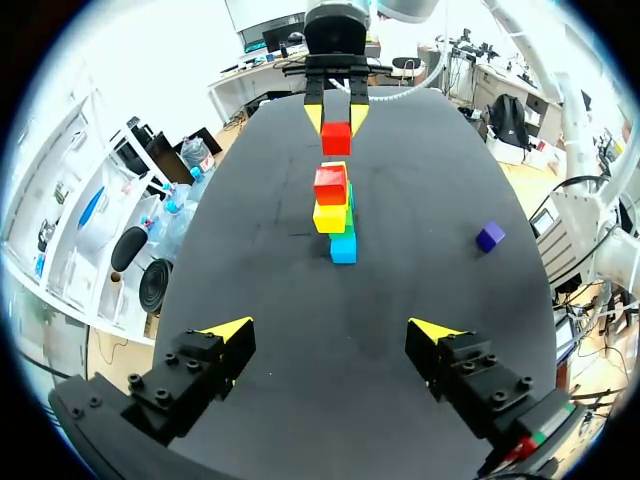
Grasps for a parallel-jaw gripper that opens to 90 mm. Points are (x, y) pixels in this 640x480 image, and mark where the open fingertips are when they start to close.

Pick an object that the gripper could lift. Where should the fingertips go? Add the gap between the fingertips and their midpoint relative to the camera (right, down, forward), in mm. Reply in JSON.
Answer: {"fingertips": [[476, 229], [497, 252]], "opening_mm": 48, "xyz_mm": [236, -5, 252]}

